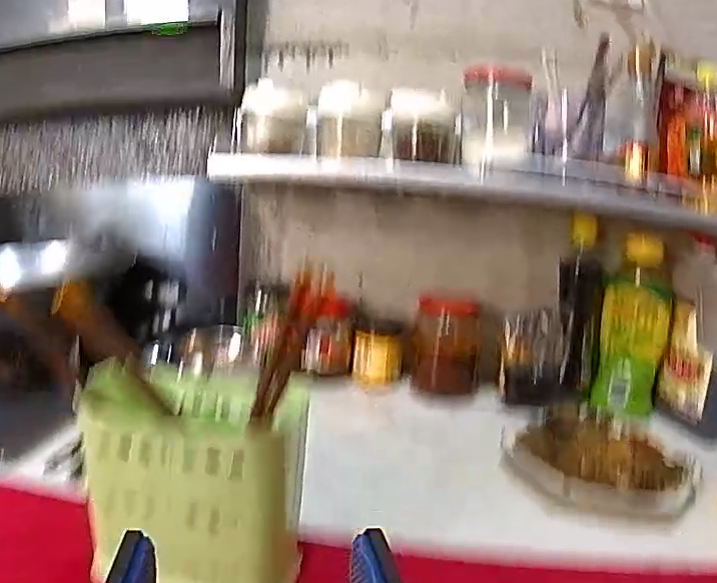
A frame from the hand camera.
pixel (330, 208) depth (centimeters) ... 85
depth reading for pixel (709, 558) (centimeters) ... 45
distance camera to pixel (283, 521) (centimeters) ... 36
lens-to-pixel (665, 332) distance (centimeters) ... 76
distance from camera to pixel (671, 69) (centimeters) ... 73
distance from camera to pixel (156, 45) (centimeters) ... 80
